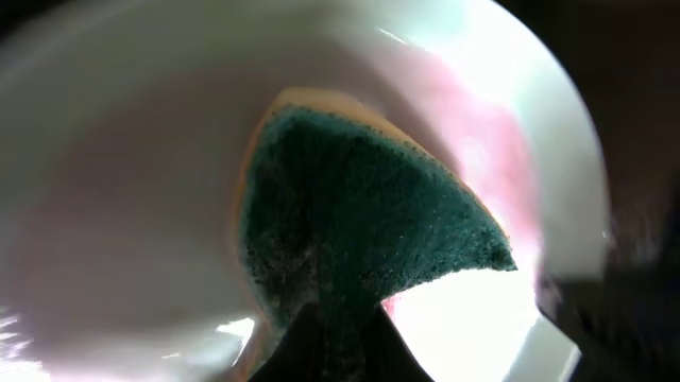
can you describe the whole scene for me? a dark green piece with a tan edge sits in the middle, with the dark tips of a gripper at the bottom. behind it is a glossy white surface with pinkish areas and bright reflections, like a plate or shallow dish. the surroundings are dark and out of focus.
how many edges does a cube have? a cube has 12 edges.
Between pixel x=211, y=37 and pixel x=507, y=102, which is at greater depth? Pixel x=507, y=102 is deeper.
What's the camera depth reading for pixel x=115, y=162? It's about 0.083 m away.
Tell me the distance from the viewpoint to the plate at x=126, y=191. Roughly 0.085 m from the viewpoint.
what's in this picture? a blurry close-up of a dark green, sponge-like piece with a tan edge, held over a shiny white and pink dish.
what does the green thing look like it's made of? it looks like a rough, spongy or fibrous material.
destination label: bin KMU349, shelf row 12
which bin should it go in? bin KMU349
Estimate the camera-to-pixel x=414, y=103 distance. Maybe 0.106 m.
